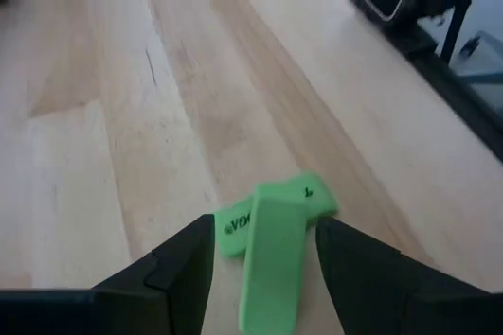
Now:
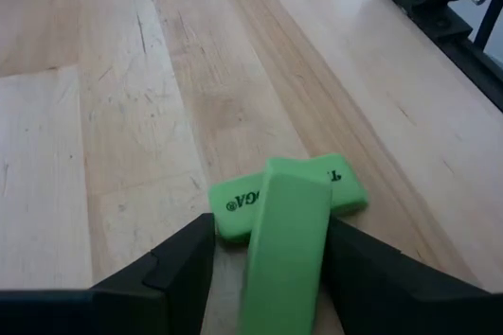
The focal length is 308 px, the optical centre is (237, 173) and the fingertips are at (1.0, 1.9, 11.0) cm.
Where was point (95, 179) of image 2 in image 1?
[126, 197]
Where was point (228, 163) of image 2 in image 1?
[233, 178]
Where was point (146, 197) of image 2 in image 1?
[168, 210]
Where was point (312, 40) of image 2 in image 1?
[297, 61]
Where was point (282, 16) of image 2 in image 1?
[271, 40]
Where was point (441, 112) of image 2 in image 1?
[412, 123]
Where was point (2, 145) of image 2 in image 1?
[49, 172]
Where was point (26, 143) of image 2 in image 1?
[68, 170]
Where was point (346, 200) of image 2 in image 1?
[318, 210]
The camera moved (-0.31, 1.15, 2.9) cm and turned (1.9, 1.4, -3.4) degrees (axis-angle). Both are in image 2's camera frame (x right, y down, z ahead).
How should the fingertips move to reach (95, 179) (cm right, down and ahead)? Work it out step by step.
Match in image 1: (126, 197)
Lens distortion: small
Without the rotation = (126, 197) rotated by (-1.9, -1.4, 3.4) degrees = (116, 201)
Parallax in y = 201 − 179 = 22 px
Pixels from centre = 201 − 173 = 28 px
Depth = (focal length × move down − pixels from centre × move ahead) ÷ parallax = (308 × 1.15 − 28 × 2.9) ÷ 22 = (354.2 − 81.2) ÷ 22 = 273 ÷ 22 = 12.4 cm
Right of the camera = (x − centre x) × depth ÷ focal length = (95 − 237) × 12.4 ÷ 308 = -5.7 cm
Down from the camera = (y − centre y) × depth ÷ focal length = (179 − 173) × 12.4 ÷ 308 = 0.2 cm
Offset = (right, down, depth) − fingertips = (-5.7, 0.2, 12.4) − (1.0, 1.9, 11.0) = (-6.7, -1.7, 1.4) cm
Between the fingers? no
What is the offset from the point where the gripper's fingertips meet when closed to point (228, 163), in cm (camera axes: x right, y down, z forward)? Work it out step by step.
Match in image 1: (233, 178)
Lens distortion: small
Without the rotation = (233, 178) rotated by (-1.9, -1.4, 3.4) degrees = (225, 188)
Parallax in y = 188 − 163 = 25 px
Pixels from centre = 188 − 173 = 15 px
Depth = (focal length × move down − pixels from centre × move ahead) ÷ parallax = (308 × 1.15 − 15 × 2.9) ÷ 25 = (354.2 − 43.5) ÷ 25 = 310.7 ÷ 25 = 12.4 cm
Right of the camera = (x − centre x) × depth ÷ focal length = (228 − 237) × 12.4 ÷ 308 = -0.4 cm
Down from the camera = (y − centre y) × depth ÷ focal length = (163 − 173) × 12.4 ÷ 308 = -0.4 cm
Offset = (right, down, depth) − fingertips = (-0.4, -0.4, 12.4) − (1.0, 1.9, 11.0) = (-1.4, -2.3, 1.4) cm
Between the fingers? no
